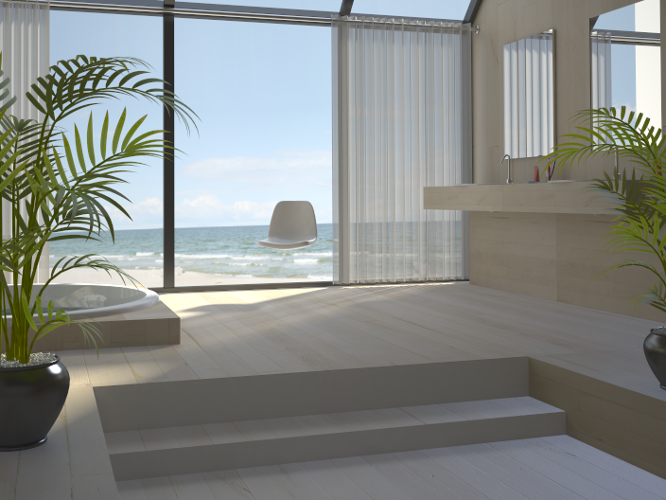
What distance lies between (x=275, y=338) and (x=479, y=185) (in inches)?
86.6

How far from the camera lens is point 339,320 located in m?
4.78

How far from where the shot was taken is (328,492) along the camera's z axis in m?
2.79

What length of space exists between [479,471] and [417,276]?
372 centimetres

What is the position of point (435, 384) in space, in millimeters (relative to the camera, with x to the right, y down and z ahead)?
(428, 559, 3568)

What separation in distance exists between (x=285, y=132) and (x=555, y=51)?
36.7 ft

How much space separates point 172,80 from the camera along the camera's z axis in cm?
608

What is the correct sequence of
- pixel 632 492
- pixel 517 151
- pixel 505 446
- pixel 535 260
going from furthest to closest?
pixel 517 151 > pixel 535 260 > pixel 505 446 > pixel 632 492

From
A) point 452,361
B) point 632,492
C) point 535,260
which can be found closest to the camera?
point 632,492

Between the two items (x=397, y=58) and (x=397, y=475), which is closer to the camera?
(x=397, y=475)

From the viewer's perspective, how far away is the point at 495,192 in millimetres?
5533

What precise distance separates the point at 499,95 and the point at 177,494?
15.0 ft

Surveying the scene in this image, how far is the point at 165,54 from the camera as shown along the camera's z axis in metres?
6.05

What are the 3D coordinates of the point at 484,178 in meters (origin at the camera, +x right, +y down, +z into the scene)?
(1.22, -0.57, 6.72)

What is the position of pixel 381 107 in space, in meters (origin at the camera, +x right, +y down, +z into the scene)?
(0.38, -1.12, 6.54)

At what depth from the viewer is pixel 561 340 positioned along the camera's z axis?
4.12 m

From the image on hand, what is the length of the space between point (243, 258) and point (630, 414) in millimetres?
13840

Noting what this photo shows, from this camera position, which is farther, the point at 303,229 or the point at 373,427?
the point at 303,229

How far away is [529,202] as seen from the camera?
515cm

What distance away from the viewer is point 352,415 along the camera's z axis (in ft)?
11.1

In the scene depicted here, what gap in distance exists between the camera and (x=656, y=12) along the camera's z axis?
479cm

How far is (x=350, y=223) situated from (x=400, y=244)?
1.46ft
